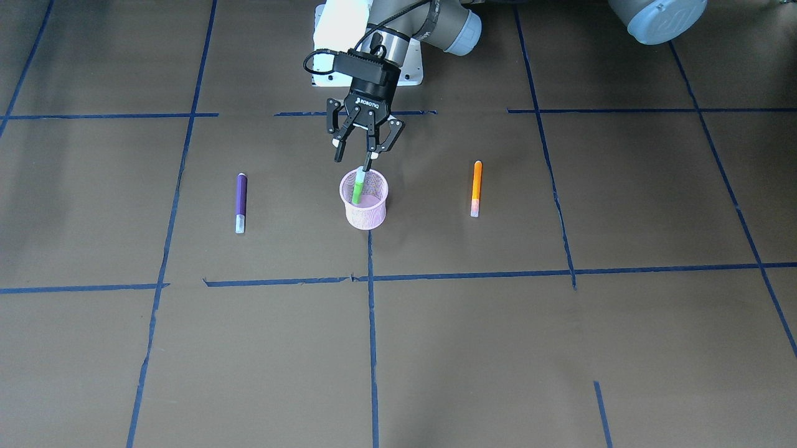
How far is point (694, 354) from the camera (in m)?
0.805
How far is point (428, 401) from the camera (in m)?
0.750
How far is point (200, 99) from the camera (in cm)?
98.8
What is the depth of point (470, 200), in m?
0.915
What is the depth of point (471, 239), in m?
0.881
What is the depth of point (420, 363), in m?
0.776
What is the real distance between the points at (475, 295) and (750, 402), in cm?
52.2
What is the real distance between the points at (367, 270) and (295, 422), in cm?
29.2
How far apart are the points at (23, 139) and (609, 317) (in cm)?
126.3
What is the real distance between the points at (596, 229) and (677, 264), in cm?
17.3
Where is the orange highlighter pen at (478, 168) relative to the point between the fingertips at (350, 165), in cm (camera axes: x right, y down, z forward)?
25.8, -1.8, 17.4
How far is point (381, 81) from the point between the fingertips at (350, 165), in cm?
15.5
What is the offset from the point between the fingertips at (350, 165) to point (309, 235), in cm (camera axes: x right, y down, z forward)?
-9.6, 12.6, 10.5
